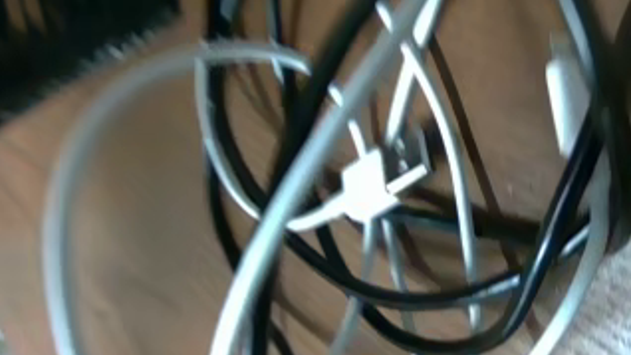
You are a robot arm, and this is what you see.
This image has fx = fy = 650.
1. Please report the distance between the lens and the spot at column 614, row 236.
110 millimeters
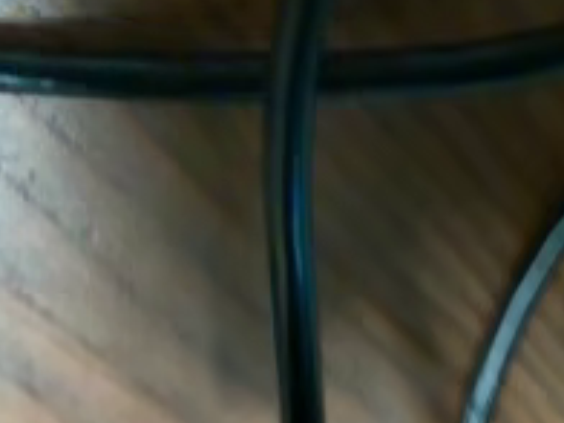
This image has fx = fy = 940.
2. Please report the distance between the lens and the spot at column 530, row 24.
97 millimeters
